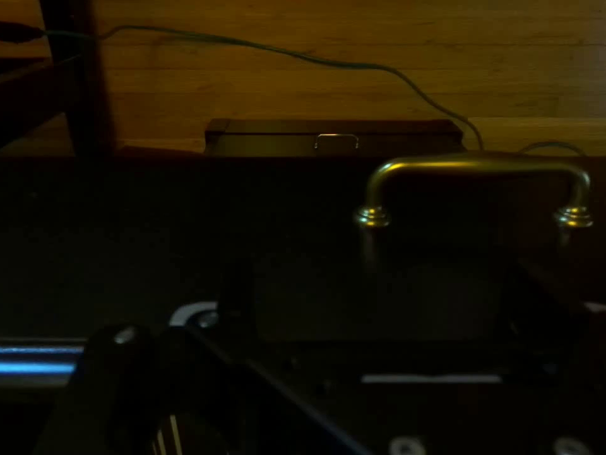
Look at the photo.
Depth-wise, which is further back, the brass handle @ 476,165 or pixel 191,64? Return JSON.
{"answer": "pixel 191,64"}
Camera distance of pixel 217,42 (meters)? Return JSON.
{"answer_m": 1.2}
Find the difference in distance from the camera, pixel 546,95 versus pixel 421,163. (Unit: meters) Return JSON.
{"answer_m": 1.0}
How far is pixel 468,144 from me, looking through this camera (meters)? Return JSON.
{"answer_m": 1.3}
